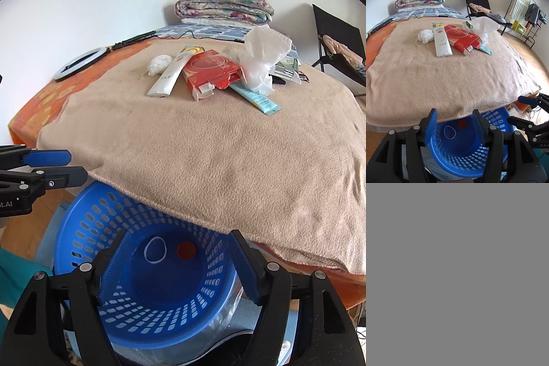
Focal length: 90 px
Question: Depth-wise, how much farther is the blue slotted basket at column 468, row 159 than the tan blanket at column 439, row 78?
a) 0.288 m
b) 0.092 m
c) 0.162 m
Answer: b)

Question: Depth-wise, how much farther is the teal tube at column 485, row 49 than the red carton at column 462, row 37?
a) 0.042 m
b) 0.071 m
Answer: a)

Question: Depth-wise, how much farther is the crumpled white tissue at column 425, row 36 than the spot at pixel column 396, row 97?
a) 0.067 m
b) 0.135 m
c) 0.034 m
Answer: a)

Question: Please tell me the depth of the white plastic bag at column 483, row 26 as seen from the camera.
a) 0.057 m
b) 0.215 m
c) 0.110 m
Answer: b)

Question: Find the depth of the white tube box at column 442, row 41.
a) 0.075 m
b) 0.149 m
c) 0.106 m
d) 0.209 m
Answer: d)

Question: the depth at the spot at pixel column 474, row 75?
a) 0.203 m
b) 0.379 m
Answer: a)

Question: the spot at pixel column 458, row 14 vs the spot at pixel column 516, row 44, which is further away
a) the spot at pixel column 458, row 14
b) the spot at pixel column 516, row 44
Answer: b)

